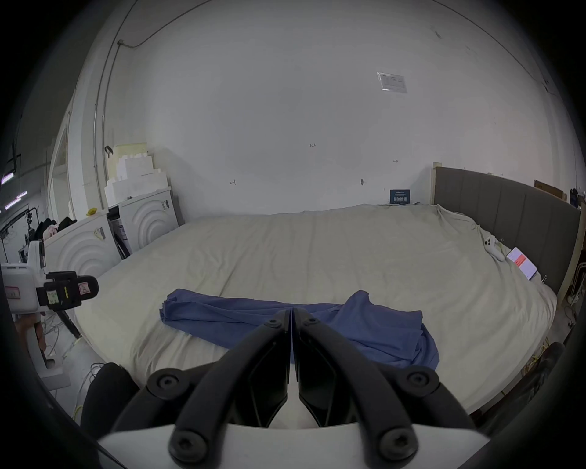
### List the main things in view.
Bed, blue cloth, grey headboard, gripper, white wall

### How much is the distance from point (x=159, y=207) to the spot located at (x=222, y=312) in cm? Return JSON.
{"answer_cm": 127.2}

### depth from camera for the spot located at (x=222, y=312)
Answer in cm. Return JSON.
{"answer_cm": 36.5}

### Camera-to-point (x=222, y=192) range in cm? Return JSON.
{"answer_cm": 133.3}

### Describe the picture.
A black robot gripper points toward a crumpled blue cloth lying on a bed with a pale sheet, in a room with white walls.

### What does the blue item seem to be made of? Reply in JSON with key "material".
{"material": "fabric"}

